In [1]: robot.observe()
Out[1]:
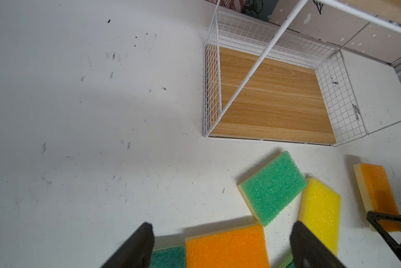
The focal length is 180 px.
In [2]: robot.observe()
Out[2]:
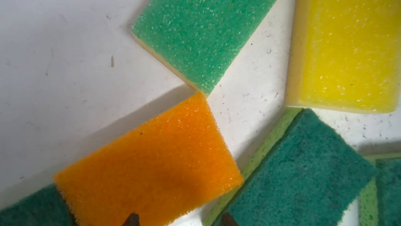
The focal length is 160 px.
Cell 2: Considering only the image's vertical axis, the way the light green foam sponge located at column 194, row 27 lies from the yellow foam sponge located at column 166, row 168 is up.
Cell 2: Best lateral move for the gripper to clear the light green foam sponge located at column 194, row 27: left.
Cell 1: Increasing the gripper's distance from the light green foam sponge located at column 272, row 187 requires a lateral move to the left.
